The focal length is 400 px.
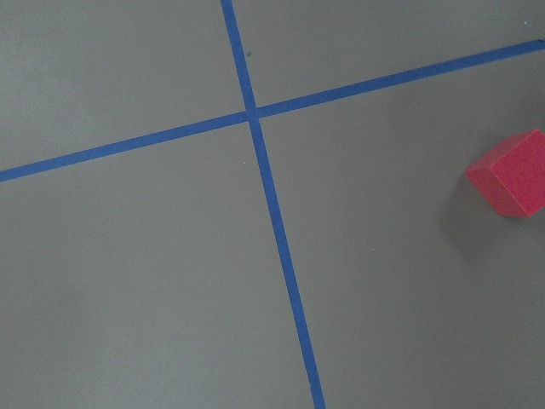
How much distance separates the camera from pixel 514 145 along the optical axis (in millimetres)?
314

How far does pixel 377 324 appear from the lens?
366 millimetres

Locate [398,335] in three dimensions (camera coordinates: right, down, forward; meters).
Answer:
(0.116, 0.119, 0.365)

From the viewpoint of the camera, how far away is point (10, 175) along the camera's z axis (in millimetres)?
383

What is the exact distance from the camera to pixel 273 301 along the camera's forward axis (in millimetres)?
371

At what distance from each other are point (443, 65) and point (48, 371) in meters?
0.474

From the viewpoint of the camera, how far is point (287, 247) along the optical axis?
0.369 metres

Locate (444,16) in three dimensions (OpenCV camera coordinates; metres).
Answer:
(0.156, -0.172, 0.358)

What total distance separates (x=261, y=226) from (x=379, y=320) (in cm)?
14.0

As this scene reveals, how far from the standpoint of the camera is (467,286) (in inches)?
14.21

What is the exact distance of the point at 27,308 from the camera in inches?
15.14

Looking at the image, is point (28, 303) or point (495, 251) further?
point (28, 303)

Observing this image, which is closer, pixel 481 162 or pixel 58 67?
pixel 481 162

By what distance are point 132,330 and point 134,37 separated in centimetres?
27.9

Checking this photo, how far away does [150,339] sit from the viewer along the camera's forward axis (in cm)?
37.8

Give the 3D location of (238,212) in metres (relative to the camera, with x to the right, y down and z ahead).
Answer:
(-0.032, 0.006, 0.371)

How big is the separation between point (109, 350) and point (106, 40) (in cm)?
29.7

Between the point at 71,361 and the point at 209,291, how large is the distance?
0.152 metres

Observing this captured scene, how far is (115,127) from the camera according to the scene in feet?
1.235

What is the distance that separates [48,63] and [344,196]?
1.017 feet
